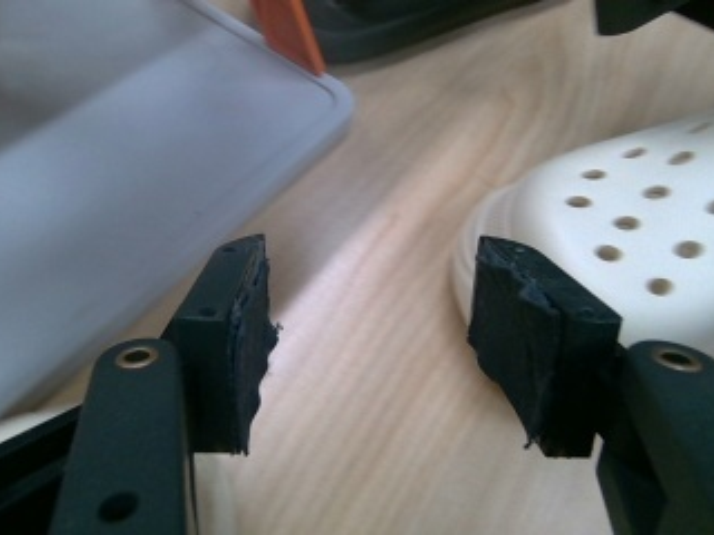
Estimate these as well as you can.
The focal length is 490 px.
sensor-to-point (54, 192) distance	20.0 centimeters
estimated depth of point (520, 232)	18.0 centimeters
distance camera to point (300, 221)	23.0 centimeters
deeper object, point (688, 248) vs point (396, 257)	Point (396, 257)
